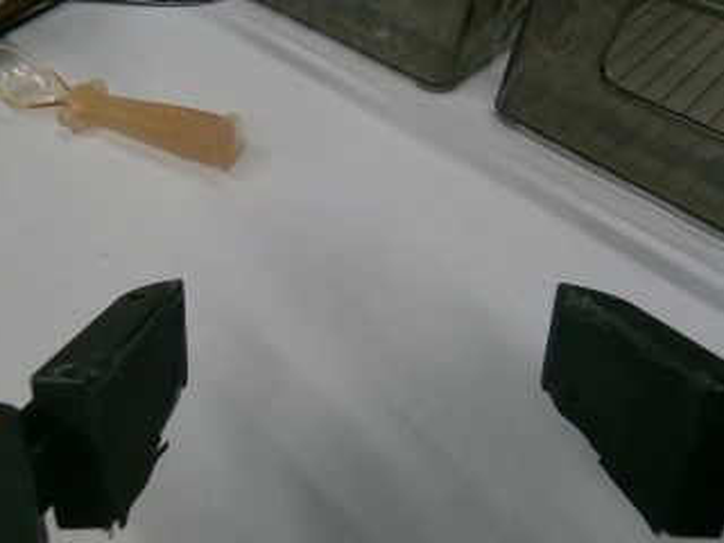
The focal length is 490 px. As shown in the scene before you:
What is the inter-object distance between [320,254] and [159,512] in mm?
89

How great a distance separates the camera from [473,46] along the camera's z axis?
0.216 meters

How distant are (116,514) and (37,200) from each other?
0.510 feet

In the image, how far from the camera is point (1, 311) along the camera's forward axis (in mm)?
145

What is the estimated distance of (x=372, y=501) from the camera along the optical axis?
12.0 cm

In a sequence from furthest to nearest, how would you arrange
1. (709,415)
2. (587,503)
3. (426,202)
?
(426,202) → (587,503) → (709,415)

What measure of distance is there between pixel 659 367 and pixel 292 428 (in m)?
0.087

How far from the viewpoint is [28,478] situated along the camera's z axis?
47 mm

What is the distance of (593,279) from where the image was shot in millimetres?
165

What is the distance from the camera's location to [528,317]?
0.507ft

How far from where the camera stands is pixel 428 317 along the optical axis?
153 mm

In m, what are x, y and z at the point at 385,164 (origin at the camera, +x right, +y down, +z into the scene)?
(0.009, -0.042, 0.194)

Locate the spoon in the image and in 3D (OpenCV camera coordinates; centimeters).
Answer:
(143, 121), at (-8.7, -6.0, 18.9)

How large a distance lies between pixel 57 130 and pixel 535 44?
0.195m

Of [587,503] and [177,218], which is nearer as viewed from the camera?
[587,503]

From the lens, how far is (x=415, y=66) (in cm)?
22.2

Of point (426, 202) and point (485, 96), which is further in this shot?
point (485, 96)

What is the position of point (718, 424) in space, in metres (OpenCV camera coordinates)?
(0.045, 0.020, 0.067)
